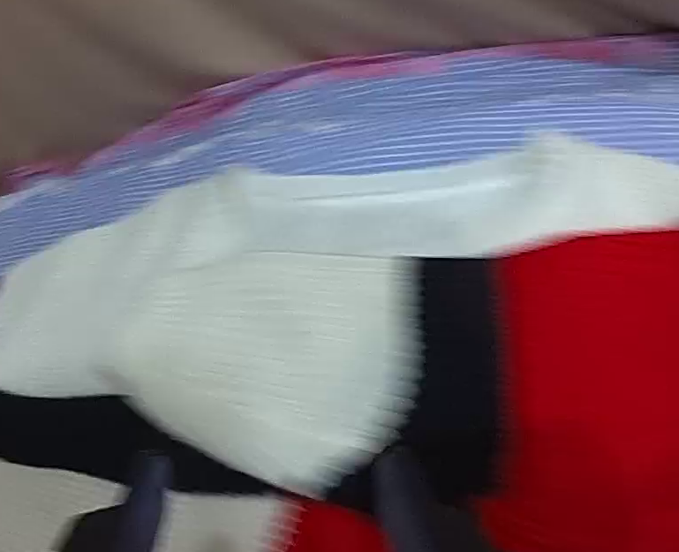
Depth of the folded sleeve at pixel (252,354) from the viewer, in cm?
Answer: Approx. 26.9cm.
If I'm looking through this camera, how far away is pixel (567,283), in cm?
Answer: Approx. 24.3cm.
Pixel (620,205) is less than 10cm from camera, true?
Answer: No.
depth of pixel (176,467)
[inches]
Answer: Approx. 9.3in.
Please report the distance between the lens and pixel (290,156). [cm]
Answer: Approx. 38.8cm.
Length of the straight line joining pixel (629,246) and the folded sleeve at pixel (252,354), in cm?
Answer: Approx. 19.8cm.
